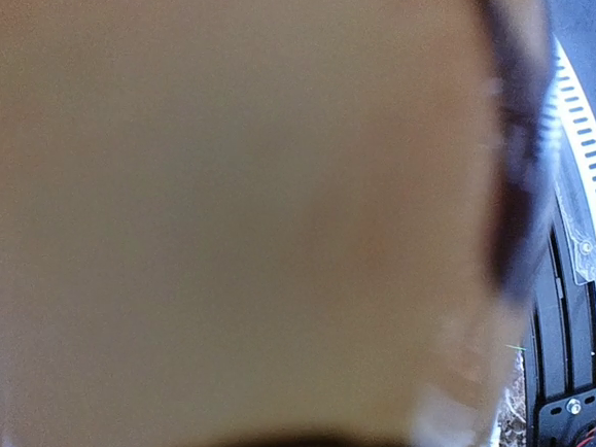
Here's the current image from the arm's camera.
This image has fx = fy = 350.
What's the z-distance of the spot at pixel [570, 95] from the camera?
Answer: 247 millimeters
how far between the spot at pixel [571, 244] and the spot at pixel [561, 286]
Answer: 37 millimeters
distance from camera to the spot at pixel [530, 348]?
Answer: 245 millimeters
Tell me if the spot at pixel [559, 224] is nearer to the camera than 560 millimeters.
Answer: yes
